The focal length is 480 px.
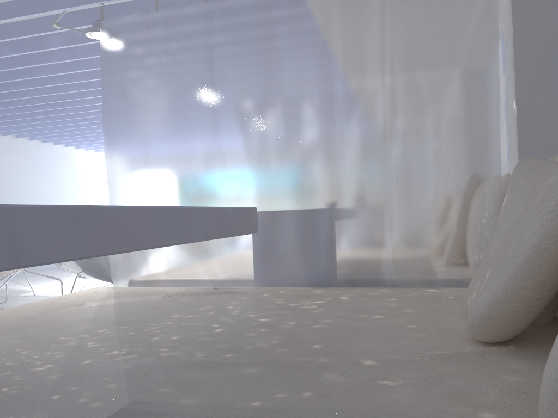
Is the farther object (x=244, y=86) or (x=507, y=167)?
(x=507, y=167)

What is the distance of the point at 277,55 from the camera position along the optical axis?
236 cm

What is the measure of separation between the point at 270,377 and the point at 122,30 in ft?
7.29

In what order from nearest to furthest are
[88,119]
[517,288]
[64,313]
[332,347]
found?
[517,288]
[332,347]
[64,313]
[88,119]

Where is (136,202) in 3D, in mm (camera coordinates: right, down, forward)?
(-762, -33, 2583)

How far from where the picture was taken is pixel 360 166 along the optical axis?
87.8 inches

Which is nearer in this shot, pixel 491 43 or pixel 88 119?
pixel 491 43

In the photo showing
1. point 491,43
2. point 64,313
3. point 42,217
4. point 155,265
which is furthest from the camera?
point 155,265

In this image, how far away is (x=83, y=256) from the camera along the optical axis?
582 millimetres

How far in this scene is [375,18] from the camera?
7.33ft

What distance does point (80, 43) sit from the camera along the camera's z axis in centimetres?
467

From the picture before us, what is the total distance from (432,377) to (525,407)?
17 centimetres

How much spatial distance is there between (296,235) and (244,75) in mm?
824

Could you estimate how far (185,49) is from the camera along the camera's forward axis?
8.24ft

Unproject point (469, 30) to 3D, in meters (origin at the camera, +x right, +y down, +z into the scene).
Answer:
(0.84, -0.79, 2.13)

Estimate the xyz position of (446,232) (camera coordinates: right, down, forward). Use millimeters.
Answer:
(750, 104, 2162)

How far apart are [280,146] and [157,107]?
71cm

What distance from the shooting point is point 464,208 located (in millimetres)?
2122

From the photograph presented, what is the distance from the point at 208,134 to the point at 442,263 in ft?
4.23

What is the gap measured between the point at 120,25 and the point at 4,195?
8.05 metres

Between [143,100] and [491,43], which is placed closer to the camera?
[491,43]

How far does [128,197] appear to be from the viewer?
2.60 metres

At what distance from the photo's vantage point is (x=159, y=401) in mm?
865
